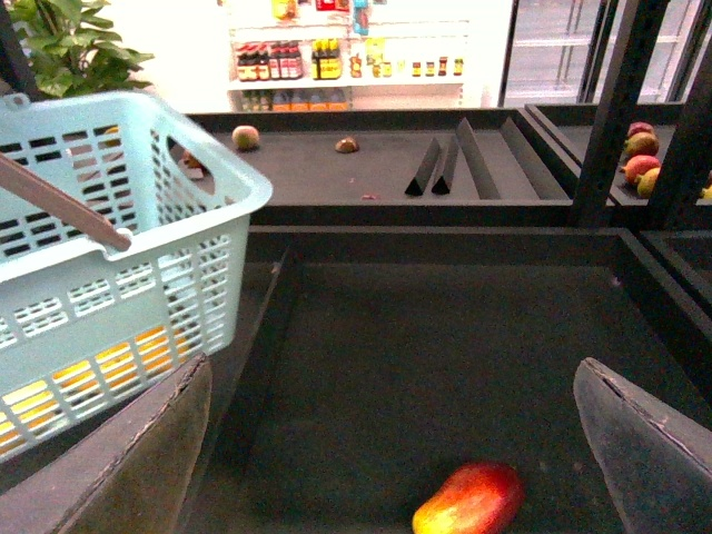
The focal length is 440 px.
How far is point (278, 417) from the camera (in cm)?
56.6
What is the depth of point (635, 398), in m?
0.08
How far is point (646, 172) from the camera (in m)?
1.04
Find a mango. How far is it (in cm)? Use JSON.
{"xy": [468, 501], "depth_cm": 41.8}
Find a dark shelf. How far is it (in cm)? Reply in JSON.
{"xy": [445, 334], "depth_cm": 69.1}
